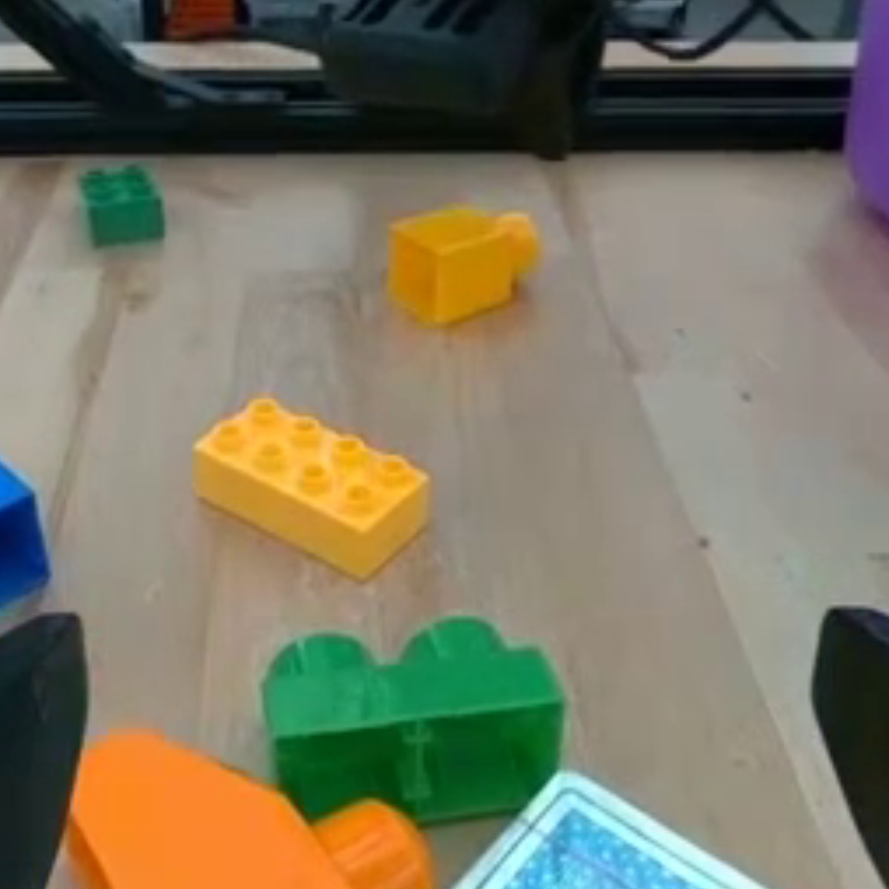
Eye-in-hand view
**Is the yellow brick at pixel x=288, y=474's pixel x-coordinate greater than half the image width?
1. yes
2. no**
2

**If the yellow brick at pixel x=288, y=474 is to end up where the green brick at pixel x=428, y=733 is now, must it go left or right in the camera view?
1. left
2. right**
2

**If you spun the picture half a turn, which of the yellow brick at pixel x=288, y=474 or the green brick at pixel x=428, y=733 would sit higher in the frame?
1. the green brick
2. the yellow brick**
1

